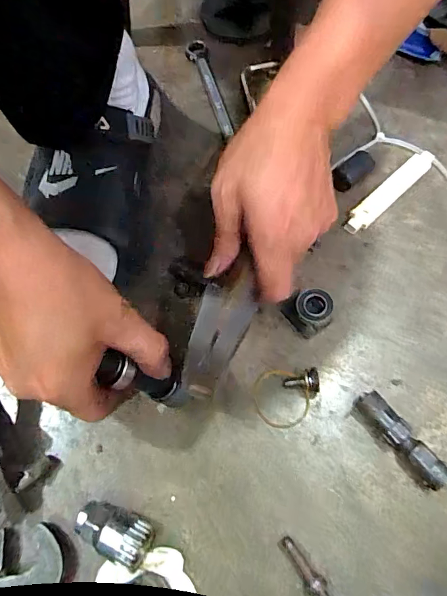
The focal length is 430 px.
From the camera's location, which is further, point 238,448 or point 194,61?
point 194,61

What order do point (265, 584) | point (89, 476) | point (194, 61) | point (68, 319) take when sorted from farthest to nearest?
point (194, 61), point (89, 476), point (265, 584), point (68, 319)

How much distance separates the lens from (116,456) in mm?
333

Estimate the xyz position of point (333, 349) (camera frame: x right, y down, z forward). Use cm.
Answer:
(9.4, 4.4, 36.3)

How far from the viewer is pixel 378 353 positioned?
361mm

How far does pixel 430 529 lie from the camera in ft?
1.007

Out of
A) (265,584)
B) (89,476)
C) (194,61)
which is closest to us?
(265,584)

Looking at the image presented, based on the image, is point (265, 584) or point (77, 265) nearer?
point (77, 265)

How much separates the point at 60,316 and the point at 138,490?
167 mm

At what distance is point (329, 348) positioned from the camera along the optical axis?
36.4 centimetres

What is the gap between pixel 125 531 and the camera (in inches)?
11.22

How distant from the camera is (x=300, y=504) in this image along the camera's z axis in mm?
314

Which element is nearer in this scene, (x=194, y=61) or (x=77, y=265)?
(x=77, y=265)

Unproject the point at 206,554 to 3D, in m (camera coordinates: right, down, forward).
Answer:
(-0.012, 0.183, 0.304)

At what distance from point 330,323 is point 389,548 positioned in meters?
0.172

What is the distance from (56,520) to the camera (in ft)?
1.032

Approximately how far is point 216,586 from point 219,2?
60.7 cm

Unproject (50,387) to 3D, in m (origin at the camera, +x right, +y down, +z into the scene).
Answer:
(-0.095, 0.049, 0.233)

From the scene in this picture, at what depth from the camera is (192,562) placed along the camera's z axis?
30.1 centimetres

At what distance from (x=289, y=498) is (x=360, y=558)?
0.060 metres

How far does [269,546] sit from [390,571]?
0.279ft

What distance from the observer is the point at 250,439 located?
0.334 m

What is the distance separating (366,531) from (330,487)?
36mm
